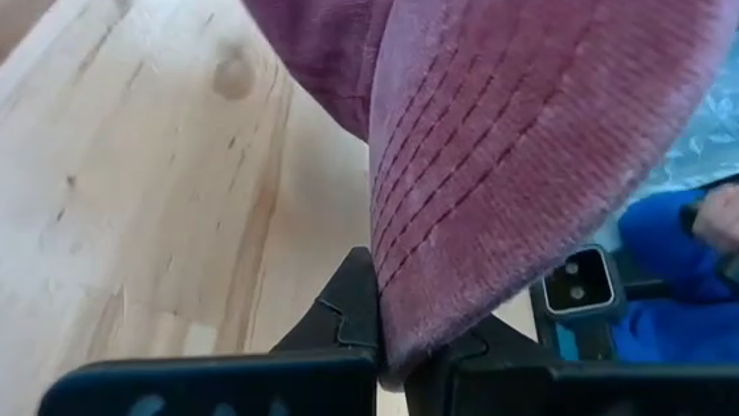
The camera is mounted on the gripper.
So how much further back is point (295,160) than point (163,123), then (cm)? No need to be exact.
4

What's the front-to-back distance from point (411,350) to point (217,285), relative to the camera (cm)? No need to be exact.
8

What's the camera depth reading for point (293,211) (cm)? No need to be exact.
19

How far from the camera would you say point (366,224) is (cm)? No need to be exact.
22

I'd like the distance from the camera to point (465,57). Answer in cm. No need to be exact.
8

